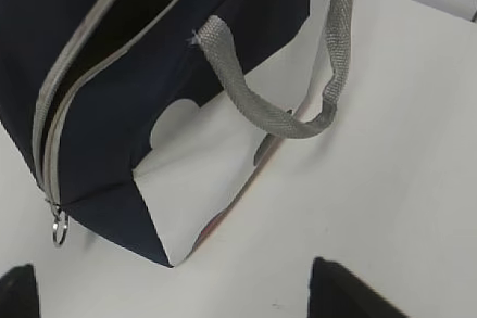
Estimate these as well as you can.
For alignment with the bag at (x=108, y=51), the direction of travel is left.
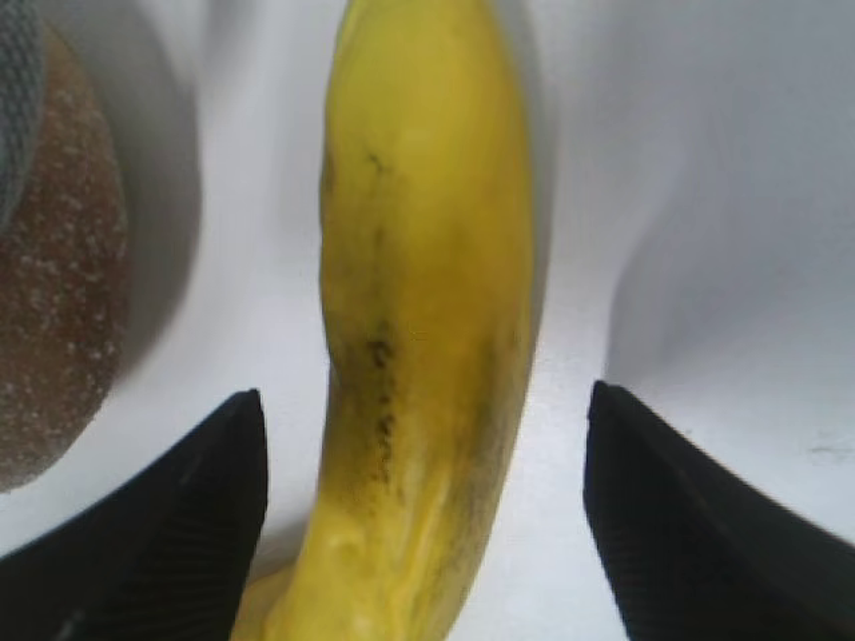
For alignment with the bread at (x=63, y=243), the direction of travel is left.
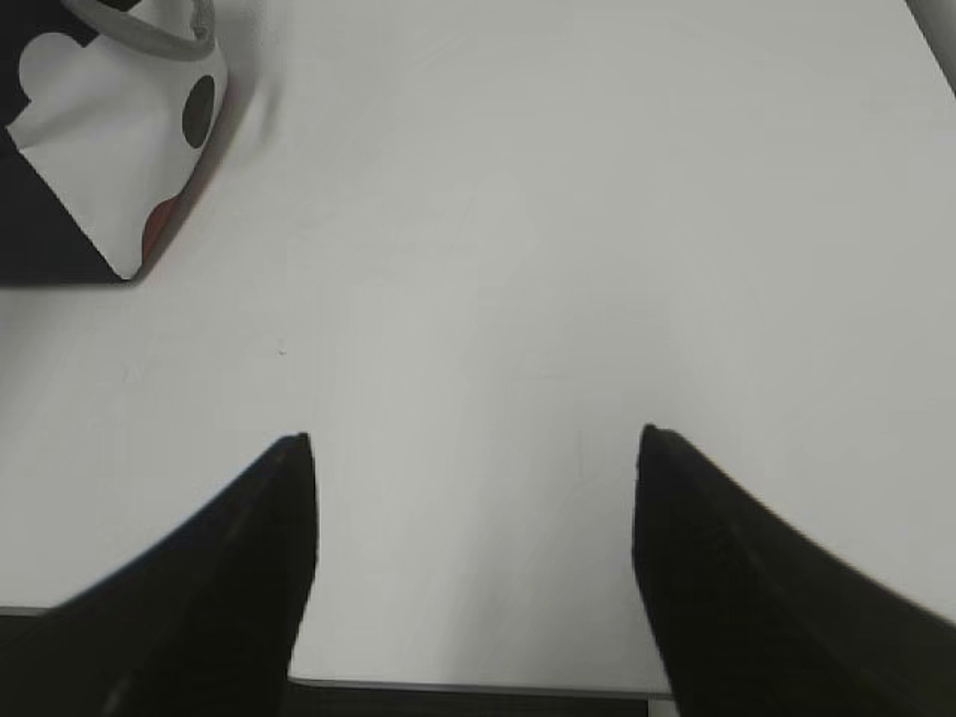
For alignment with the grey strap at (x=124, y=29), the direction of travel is left.
